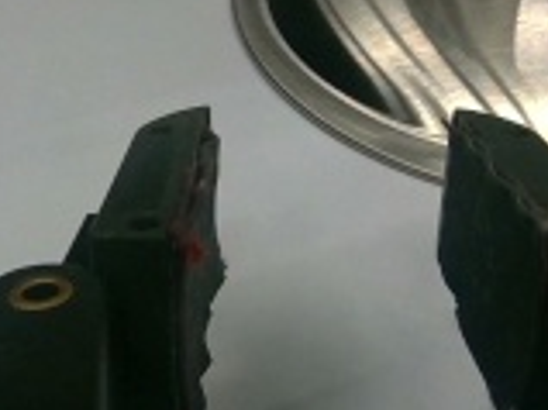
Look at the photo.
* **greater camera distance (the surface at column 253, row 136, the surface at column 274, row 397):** the surface at column 253, row 136
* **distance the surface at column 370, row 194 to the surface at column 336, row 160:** 1.2 cm
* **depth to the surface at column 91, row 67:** 18.3 cm
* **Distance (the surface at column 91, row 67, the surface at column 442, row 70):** 8.7 cm
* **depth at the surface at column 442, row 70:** 18.2 cm
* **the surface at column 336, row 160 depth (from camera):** 16.6 cm
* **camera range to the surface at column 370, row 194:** 16.0 cm
